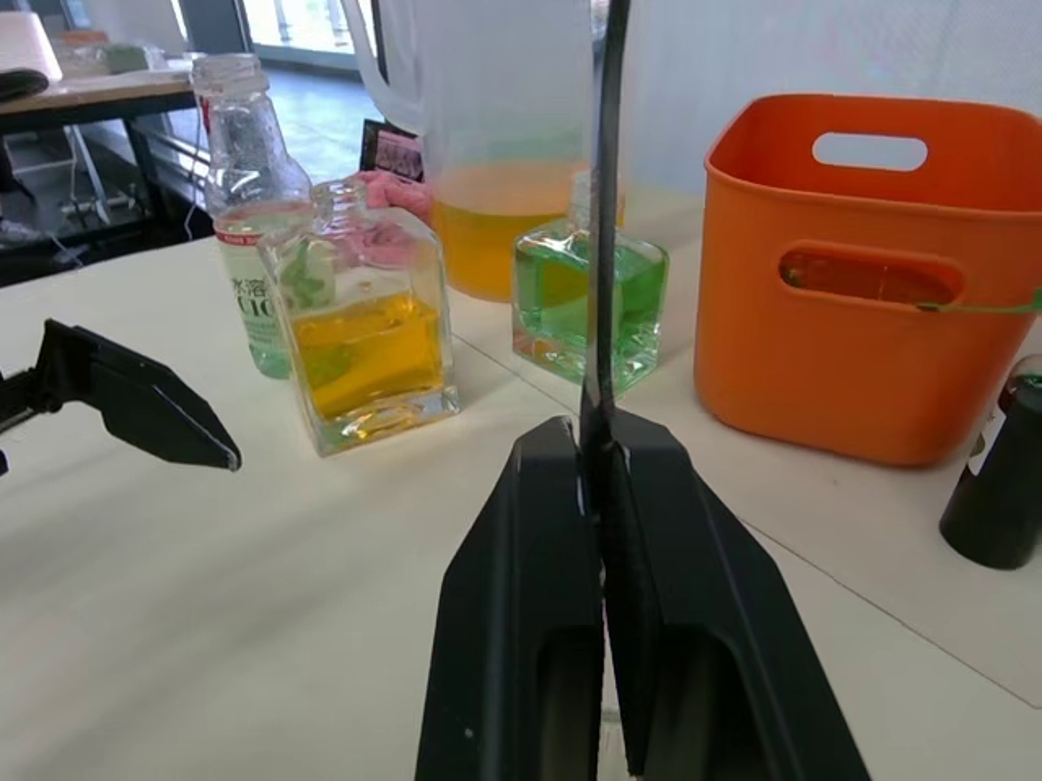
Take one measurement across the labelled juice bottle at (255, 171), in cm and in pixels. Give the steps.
True size ≈ 19.4 cm
Endpoints: (242, 54), (279, 377)
Size in the image = √((279 − 242)² + (377 − 54)²) = 325 px
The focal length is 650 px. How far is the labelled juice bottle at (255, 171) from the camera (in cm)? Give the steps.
Distance = focal length × true size / size in the image = 650 × 19.4 / 325 = 38.8 cm
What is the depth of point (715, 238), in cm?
32.8
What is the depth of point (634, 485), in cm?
7.1
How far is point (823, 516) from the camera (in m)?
0.320
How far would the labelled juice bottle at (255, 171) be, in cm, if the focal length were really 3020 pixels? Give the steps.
Distance = focal length × true size / size in the image = 3020 × 19.4 / 325 = 180.3 cm
